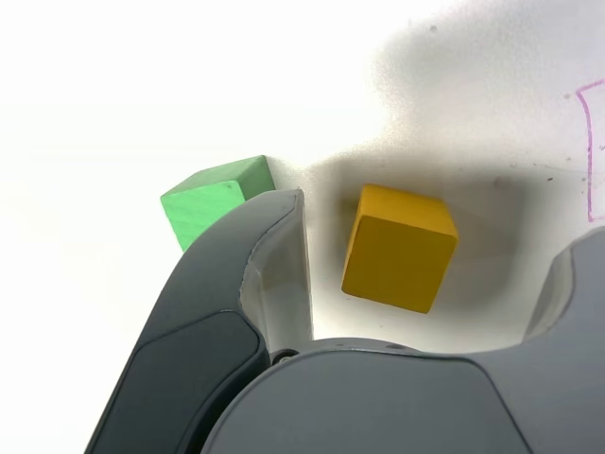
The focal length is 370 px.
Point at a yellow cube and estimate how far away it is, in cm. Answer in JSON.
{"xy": [399, 249], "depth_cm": 15.2}
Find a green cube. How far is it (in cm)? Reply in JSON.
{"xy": [214, 200], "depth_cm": 15.9}
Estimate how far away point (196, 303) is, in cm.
7.8
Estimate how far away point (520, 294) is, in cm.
19.4
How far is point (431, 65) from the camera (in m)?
0.157
